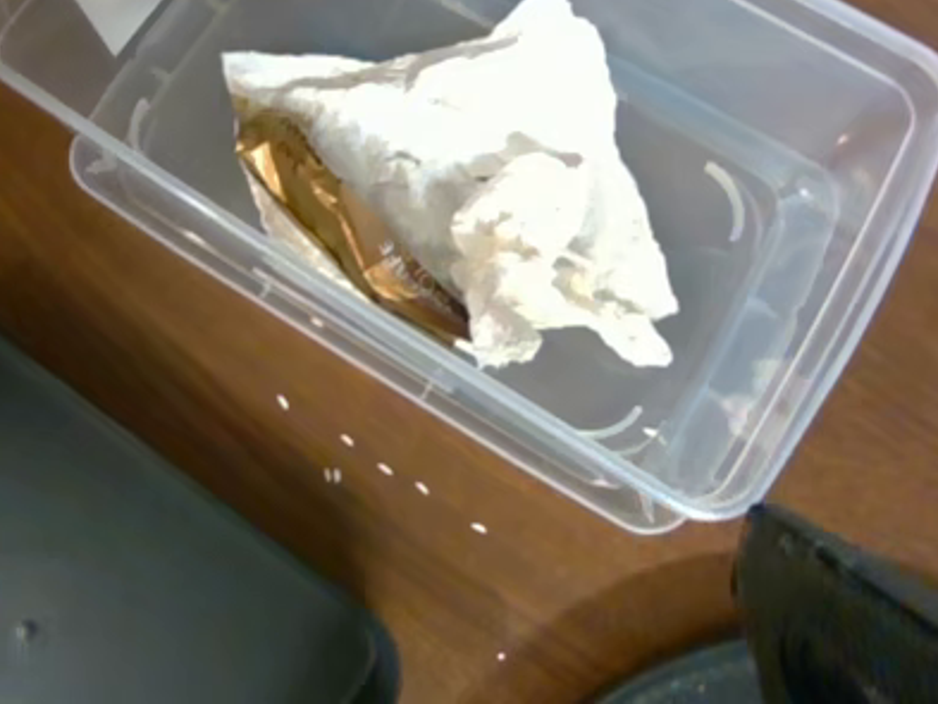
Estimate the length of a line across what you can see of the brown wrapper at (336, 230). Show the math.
Physical span ≈ 2.6 cm
Endpoints: (320, 245), (364, 205)
Apparent span = sqrt((364 - 320)^2 + (245 - 205)^2) = 59 px
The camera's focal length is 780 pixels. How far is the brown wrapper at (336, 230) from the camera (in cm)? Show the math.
Distance from the camera = focal length * physical span / apparent span = 780 * 2.6 / 59 = 34.4 cm
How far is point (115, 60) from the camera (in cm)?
37.1
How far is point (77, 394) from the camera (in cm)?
34.6
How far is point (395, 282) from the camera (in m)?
0.316
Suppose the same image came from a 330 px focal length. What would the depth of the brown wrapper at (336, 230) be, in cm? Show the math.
Distance from the camera = focal length * physical span / apparent span = 330 * 2.6 / 59 = 14.5 cm
